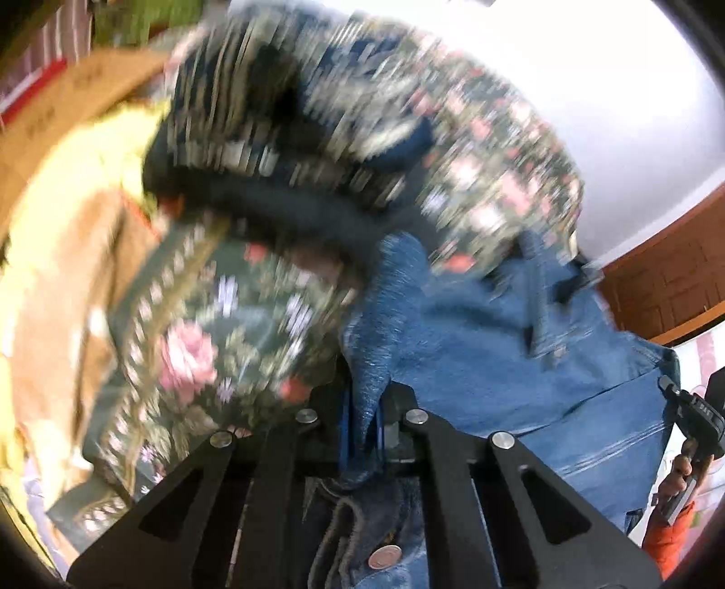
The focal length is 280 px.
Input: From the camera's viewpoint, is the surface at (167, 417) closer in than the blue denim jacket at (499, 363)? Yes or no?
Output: Yes
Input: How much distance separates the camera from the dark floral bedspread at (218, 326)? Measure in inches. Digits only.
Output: 7.3
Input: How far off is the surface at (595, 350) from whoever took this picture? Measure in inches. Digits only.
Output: 8.9
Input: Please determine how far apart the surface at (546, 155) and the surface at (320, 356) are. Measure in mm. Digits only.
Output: 634
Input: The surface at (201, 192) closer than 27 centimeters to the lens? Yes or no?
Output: Yes
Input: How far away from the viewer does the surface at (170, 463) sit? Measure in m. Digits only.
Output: 0.141
